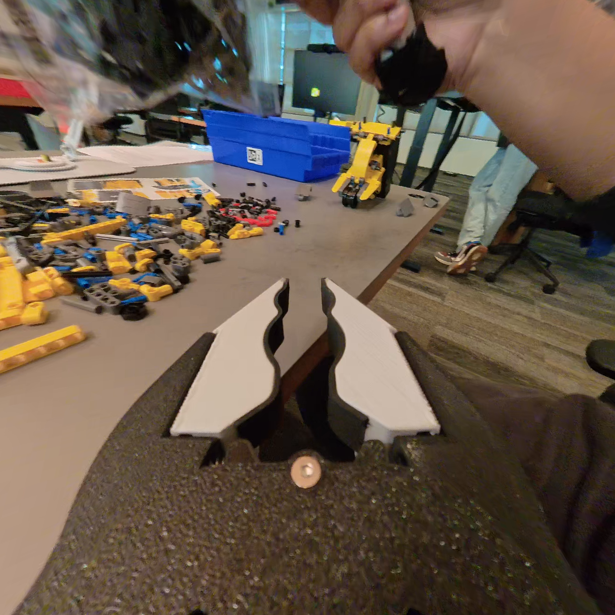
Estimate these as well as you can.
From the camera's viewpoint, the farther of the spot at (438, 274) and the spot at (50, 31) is the spot at (438, 274).
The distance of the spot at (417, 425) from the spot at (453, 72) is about 254 mm.
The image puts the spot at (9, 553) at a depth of 82 mm.
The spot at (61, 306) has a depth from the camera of 174 mm.
